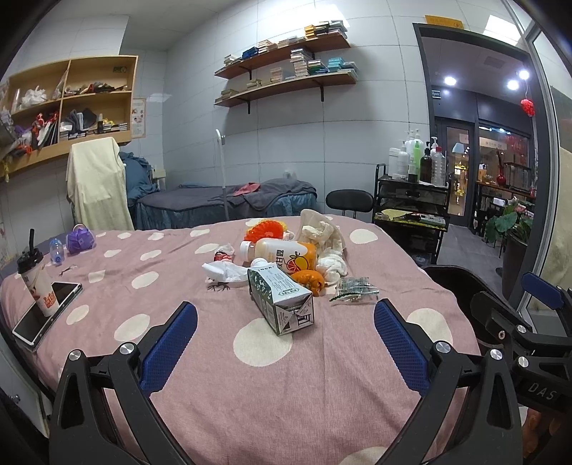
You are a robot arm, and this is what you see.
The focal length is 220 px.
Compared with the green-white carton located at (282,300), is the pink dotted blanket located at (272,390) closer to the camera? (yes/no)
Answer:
yes
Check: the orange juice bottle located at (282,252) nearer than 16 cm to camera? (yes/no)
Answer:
no
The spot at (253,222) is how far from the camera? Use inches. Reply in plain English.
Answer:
Looking through the camera, the spot at (253,222) is about 26.6 in away.
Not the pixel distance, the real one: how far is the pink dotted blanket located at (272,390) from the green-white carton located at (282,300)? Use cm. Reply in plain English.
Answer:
The 3D distance between the pink dotted blanket located at (272,390) and the green-white carton located at (282,300) comes to 9.2 cm.
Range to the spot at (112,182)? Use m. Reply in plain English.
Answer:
Seen from the camera, the spot at (112,182) lies at a depth of 1.141 m.
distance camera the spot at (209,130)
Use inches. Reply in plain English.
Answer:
The depth of the spot at (209,130) is 77.8 in.
